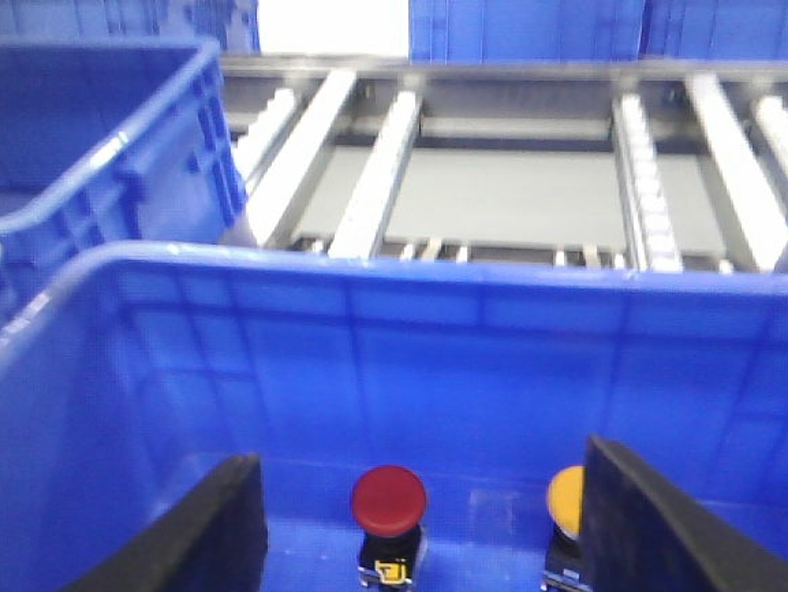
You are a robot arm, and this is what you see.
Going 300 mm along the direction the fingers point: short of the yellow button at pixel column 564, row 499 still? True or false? false
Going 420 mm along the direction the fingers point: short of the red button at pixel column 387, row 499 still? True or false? false
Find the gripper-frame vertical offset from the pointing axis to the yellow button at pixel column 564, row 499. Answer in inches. down 5.1 in
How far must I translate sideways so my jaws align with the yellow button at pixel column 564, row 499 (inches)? right 2.8 in
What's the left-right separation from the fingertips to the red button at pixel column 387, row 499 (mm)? left 15 mm
